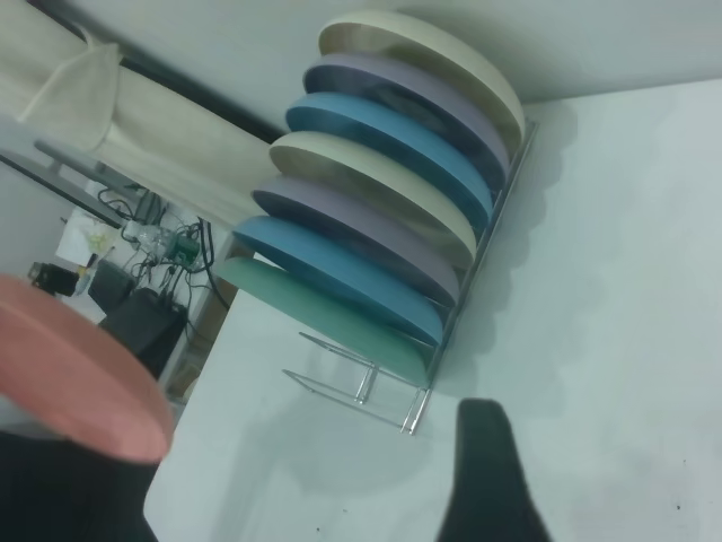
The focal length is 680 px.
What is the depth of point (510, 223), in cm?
60.8
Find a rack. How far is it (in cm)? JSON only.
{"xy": [357, 401], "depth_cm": 67.8}
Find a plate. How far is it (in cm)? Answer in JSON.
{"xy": [354, 119], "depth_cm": 48.2}
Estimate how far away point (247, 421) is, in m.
0.84
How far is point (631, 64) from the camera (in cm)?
53.4
